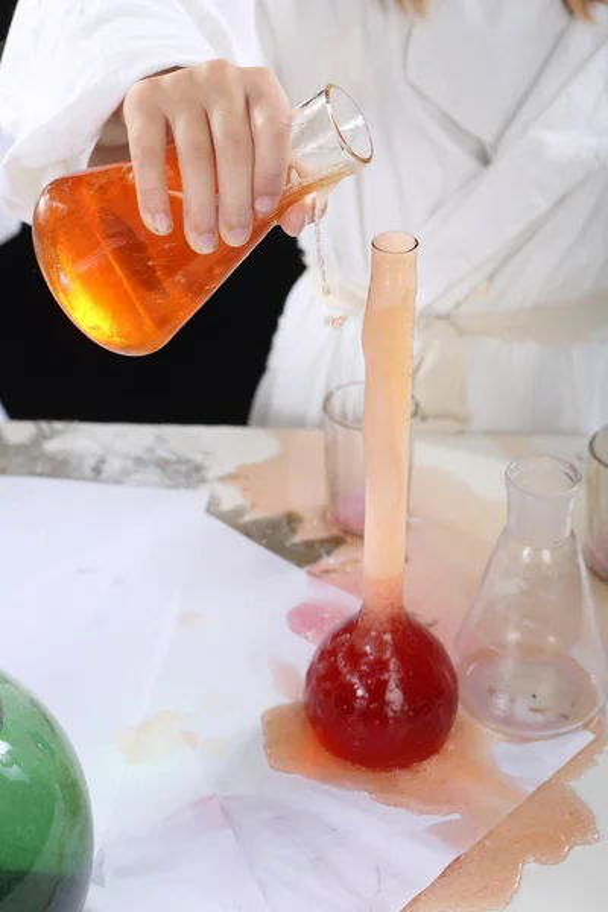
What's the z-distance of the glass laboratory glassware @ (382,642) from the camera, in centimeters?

81.5

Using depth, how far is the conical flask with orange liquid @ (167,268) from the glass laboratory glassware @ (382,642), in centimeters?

21.9

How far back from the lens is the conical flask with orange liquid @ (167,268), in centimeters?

75.8

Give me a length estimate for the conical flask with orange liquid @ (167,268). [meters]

0.167

